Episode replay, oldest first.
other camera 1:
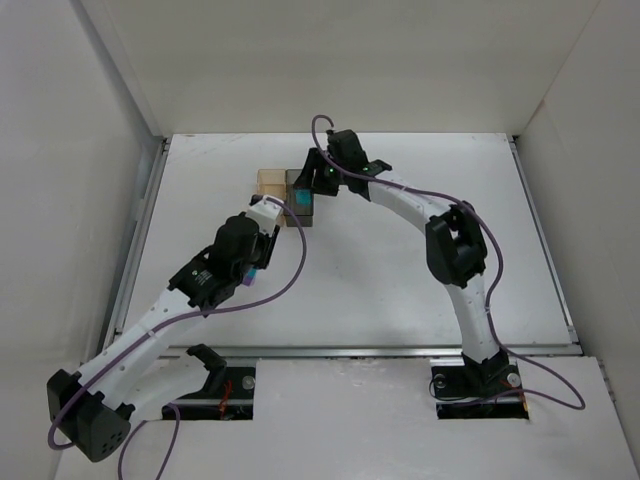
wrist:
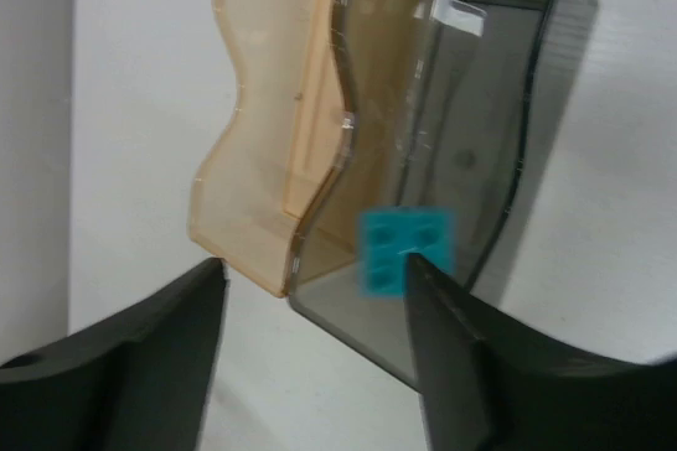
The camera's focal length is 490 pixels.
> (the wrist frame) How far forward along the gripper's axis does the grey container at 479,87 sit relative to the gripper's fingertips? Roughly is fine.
Approximately 10 cm.
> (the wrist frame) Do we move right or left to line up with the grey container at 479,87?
Right.
